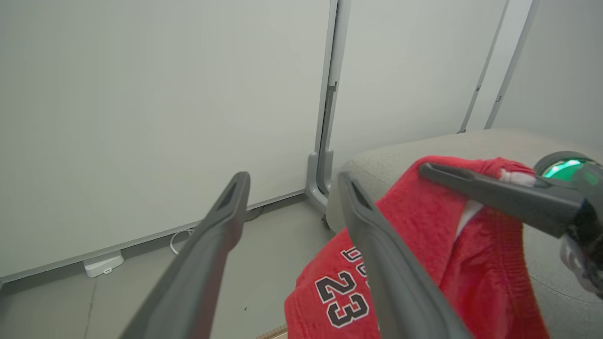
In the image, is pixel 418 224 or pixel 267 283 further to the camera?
pixel 267 283

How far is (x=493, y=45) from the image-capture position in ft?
3.73

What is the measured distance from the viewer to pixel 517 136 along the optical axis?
813 mm

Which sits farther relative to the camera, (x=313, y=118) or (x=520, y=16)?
(x=520, y=16)

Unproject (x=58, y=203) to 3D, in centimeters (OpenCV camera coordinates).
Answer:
(-57.7, 9.8, 51.8)

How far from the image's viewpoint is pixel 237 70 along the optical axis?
0.61 meters

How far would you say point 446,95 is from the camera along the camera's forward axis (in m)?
1.16

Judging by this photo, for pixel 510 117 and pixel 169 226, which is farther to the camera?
pixel 510 117

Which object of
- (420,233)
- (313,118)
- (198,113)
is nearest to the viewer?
(420,233)

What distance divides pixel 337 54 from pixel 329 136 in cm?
29.0

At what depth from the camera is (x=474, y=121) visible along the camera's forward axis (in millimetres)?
1289

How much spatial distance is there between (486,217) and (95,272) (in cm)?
88.4

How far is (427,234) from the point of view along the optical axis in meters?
0.14

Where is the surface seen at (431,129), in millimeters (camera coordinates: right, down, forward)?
(707, -178, 1234)

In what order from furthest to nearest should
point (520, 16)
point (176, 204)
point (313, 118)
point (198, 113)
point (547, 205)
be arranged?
point (520, 16) > point (313, 118) > point (176, 204) > point (198, 113) > point (547, 205)

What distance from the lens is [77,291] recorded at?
1.887 feet

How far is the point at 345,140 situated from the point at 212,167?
52.9 centimetres

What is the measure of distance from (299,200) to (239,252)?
35.5 cm

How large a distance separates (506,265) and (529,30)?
4.814ft

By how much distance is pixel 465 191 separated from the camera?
0.14m

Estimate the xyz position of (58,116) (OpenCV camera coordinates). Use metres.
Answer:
(-0.509, -0.098, 0.457)

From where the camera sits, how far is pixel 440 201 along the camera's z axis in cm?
14.6

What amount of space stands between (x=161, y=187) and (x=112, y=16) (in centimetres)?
41.5
